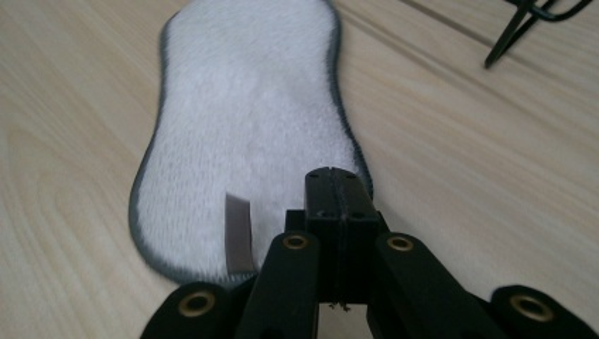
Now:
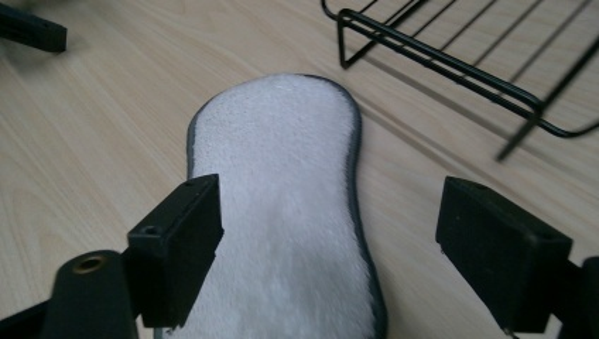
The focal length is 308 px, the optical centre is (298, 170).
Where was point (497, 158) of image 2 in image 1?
[485, 66]
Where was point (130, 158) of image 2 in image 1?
[109, 62]
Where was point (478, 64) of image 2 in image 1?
out of view
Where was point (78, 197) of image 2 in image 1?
[50, 96]
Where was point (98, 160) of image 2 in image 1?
[73, 63]
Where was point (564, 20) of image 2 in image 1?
out of view
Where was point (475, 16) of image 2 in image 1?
out of view
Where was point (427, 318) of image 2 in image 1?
[410, 203]
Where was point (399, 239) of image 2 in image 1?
[385, 134]
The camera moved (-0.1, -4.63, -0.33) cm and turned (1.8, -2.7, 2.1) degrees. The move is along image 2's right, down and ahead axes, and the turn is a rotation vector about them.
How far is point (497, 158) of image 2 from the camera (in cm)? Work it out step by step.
Match in image 1: (485, 66)
Lens distortion: small
Without the rotation = (485, 66) rotated by (-1.8, 2.7, -2.1) degrees = (499, 67)
Disparity in y = 67 − 158 = -91 px
Pixels from centre = 67 − 170 = -103 px
Depth = (focal length × move down − pixels from centre × move ahead) ÷ disparity = (308 × (-4.63) − (-103) × (-0.33)) ÷ (-91) = (-1426.04 − 33.99) ÷ (-91) = -1460.03 ÷ (-91) = 16.0 cm
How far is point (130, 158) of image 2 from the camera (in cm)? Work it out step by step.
Match in image 1: (109, 62)
Lens distortion: small
Without the rotation = (109, 62) rotated by (-1.8, 2.7, -2.1) degrees = (127, 82)
Disparity in y = 82 − 158 = -76 px
Pixels from centre = 82 − 170 = -88 px
Depth = (focal length × move down − pixels from centre × move ahead) ÷ disparity = (308 × (-4.63) − (-88) × (-0.33)) ÷ (-76) = (-1426.04 − 29.04) ÷ (-76) = -1455.08 ÷ (-76) = 19.1 cm
